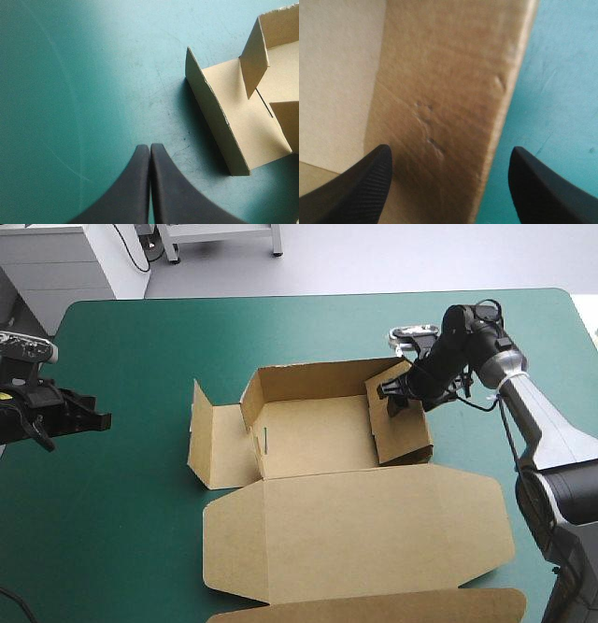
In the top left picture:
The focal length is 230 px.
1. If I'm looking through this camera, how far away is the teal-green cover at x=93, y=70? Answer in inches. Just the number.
15.9
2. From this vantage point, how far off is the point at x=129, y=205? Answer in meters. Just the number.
0.067
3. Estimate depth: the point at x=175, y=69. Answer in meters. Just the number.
0.412
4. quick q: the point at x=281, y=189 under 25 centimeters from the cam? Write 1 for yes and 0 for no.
0
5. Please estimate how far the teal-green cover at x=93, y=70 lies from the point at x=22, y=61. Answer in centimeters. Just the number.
12.4
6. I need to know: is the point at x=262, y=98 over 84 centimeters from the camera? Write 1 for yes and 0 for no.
0
